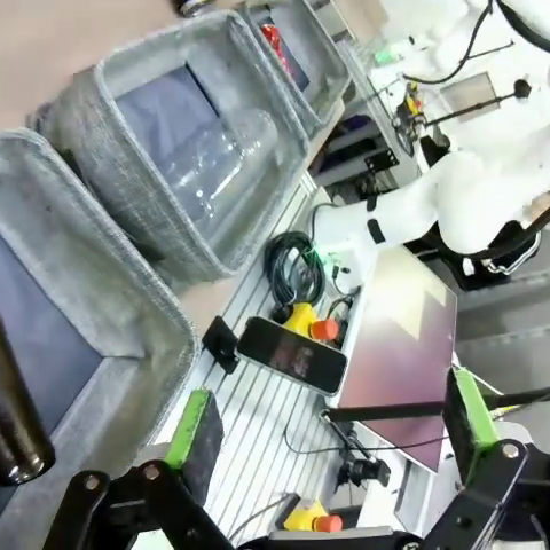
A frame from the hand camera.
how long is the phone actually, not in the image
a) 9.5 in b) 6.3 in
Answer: b)
